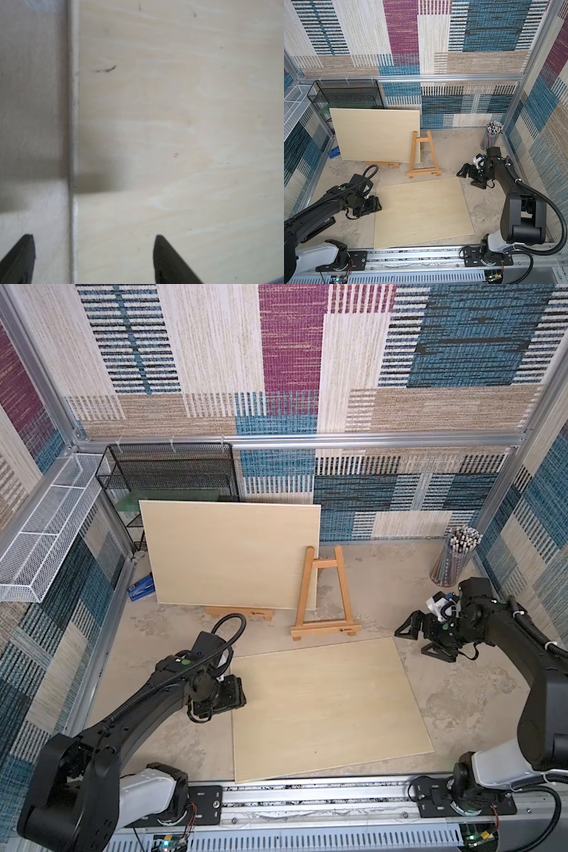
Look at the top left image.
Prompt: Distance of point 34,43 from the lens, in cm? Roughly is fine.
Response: 8 cm.

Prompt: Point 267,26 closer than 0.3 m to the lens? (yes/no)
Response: Yes

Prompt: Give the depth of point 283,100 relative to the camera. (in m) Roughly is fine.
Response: It's roughly 0.18 m from the lens.

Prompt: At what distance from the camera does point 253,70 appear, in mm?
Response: Approximately 152 mm.

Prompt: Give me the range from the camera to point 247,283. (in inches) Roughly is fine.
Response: About 11 in from the camera.

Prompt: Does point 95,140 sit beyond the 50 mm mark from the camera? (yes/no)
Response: Yes

